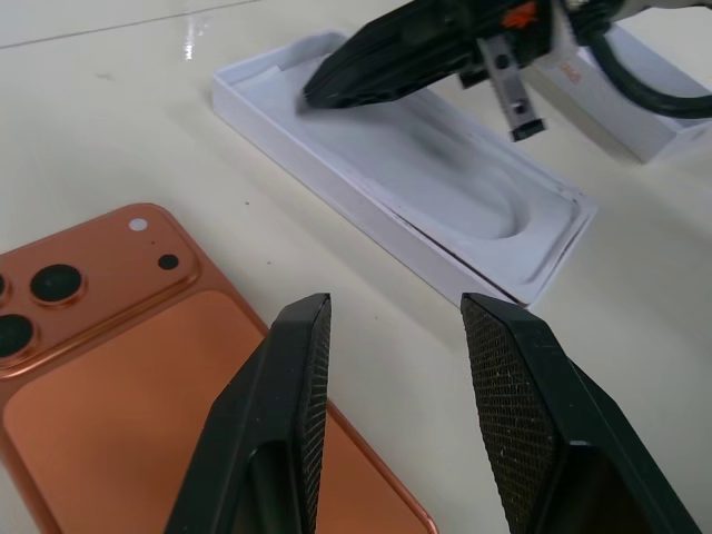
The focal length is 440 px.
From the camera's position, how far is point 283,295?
17.1 cm

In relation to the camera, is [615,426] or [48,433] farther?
[48,433]

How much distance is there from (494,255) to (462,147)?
0.285 ft

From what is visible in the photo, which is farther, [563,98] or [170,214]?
[563,98]

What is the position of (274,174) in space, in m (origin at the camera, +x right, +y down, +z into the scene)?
(-0.039, -0.045, 0.208)

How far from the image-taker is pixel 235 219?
18.8 centimetres

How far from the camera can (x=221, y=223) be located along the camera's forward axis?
18.5 centimetres

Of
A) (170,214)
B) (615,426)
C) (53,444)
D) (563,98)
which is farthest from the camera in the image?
(563,98)

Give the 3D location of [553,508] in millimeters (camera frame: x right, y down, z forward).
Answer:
(29, 35, 63)

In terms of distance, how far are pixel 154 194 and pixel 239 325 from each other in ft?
0.254

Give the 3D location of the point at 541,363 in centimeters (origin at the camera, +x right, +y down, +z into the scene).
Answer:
(2.9, 1.5, 6.8)

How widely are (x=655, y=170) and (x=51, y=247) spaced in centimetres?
34.3

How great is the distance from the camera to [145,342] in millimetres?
140

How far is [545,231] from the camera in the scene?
0.203 meters

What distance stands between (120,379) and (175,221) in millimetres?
62

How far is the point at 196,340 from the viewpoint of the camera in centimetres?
14.4

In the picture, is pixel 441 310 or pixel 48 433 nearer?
pixel 48 433

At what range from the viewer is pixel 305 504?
0.212 ft

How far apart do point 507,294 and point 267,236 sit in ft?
0.330

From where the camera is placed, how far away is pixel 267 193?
0.200 meters

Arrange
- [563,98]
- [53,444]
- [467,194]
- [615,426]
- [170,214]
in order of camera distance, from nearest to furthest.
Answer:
[615,426] → [53,444] → [170,214] → [467,194] → [563,98]

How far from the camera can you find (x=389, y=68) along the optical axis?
0.192 m

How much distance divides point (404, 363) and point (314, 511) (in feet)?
0.308
